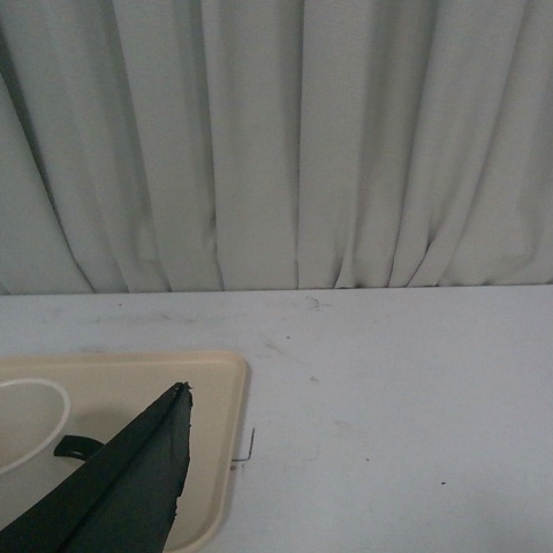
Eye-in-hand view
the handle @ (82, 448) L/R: Left.
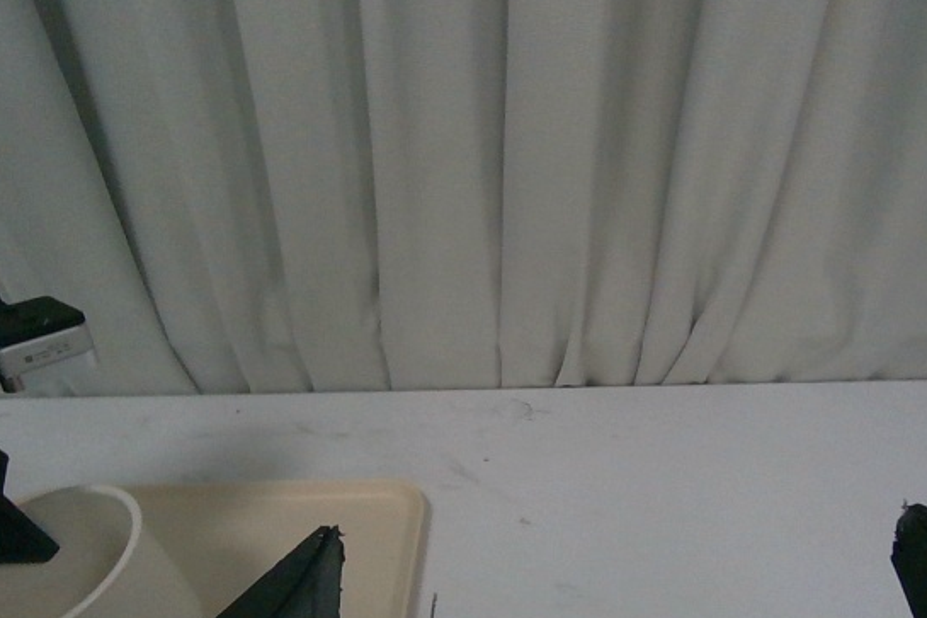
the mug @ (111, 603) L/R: Left.
